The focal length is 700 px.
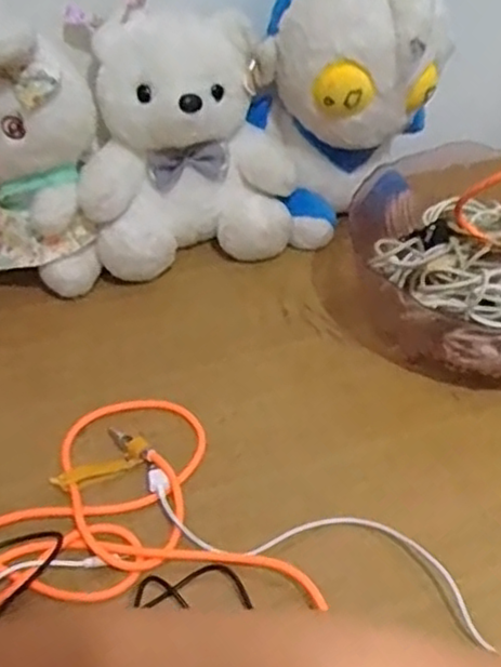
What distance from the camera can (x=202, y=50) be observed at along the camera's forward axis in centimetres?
56.1

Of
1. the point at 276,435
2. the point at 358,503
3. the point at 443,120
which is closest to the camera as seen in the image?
the point at 358,503

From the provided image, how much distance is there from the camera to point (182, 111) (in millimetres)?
549

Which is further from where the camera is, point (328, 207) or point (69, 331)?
point (328, 207)

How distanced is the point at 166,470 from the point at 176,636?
207 millimetres

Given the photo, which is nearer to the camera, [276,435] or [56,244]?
[276,435]

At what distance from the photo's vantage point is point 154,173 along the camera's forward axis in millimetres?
600

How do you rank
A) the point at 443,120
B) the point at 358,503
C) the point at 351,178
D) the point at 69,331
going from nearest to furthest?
the point at 358,503 → the point at 69,331 → the point at 351,178 → the point at 443,120

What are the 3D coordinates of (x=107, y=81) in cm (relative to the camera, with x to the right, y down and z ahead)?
(-11.1, -19.7, 57.5)

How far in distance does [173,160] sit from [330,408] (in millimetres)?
243

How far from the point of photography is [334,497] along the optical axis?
465mm

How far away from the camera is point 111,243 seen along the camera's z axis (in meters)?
0.60

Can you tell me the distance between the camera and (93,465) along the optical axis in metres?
0.49

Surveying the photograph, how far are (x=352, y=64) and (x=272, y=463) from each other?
313 mm

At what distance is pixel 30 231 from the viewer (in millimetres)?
593

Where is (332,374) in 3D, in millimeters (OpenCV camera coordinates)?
(66, 33, 556)

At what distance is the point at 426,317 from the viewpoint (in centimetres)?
55.1

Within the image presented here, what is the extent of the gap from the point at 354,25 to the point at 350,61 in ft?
0.08

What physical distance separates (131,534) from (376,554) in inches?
6.14

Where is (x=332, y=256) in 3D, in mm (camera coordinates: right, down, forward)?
(78, -71, 667)

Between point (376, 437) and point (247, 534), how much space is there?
0.12m

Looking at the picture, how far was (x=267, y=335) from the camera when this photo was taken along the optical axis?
0.58 metres
